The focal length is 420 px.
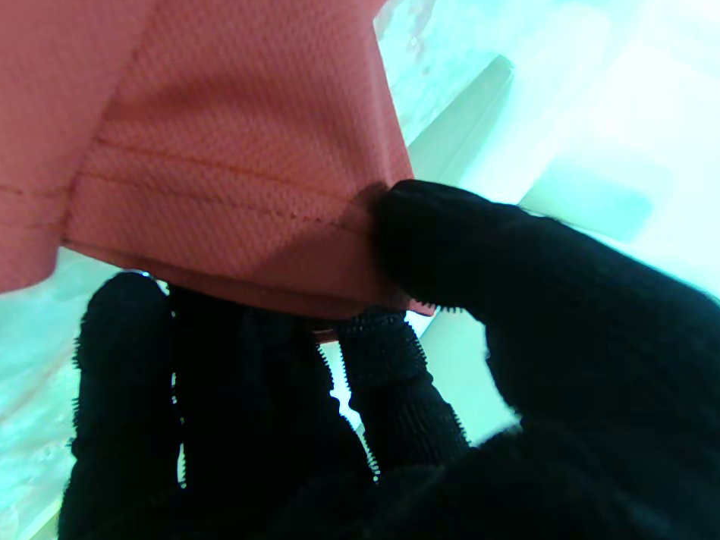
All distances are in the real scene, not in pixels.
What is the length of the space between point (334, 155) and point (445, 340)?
38.0 cm

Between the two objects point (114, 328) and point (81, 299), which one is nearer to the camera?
point (114, 328)

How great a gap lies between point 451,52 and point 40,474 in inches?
21.68

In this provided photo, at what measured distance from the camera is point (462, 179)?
0.50 meters

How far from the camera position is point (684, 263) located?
480 millimetres

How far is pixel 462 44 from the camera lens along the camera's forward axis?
435mm

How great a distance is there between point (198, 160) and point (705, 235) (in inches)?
22.76

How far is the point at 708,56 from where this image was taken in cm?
55.8

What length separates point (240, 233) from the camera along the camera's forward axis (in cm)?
8.0

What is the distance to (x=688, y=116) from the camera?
53.1cm

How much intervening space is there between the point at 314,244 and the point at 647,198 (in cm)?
53.5

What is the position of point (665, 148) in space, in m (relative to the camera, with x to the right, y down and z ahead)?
(0.355, -0.143, 0.518)

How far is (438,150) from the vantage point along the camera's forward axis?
1.672 ft

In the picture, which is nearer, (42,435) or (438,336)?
(42,435)

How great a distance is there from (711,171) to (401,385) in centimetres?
57.5

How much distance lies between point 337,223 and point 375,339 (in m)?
0.04

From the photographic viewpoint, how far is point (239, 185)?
78 millimetres

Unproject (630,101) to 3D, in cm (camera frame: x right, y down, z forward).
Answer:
(32.9, -20.7, 54.0)

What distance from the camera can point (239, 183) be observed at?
78 millimetres

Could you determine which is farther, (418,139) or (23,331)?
(418,139)

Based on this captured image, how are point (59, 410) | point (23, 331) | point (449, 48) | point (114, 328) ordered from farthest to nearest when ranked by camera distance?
point (449, 48) → point (59, 410) → point (23, 331) → point (114, 328)

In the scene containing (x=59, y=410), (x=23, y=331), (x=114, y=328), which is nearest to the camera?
(x=114, y=328)

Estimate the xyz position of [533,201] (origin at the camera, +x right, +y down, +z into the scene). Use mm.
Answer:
(197, -79, 499)
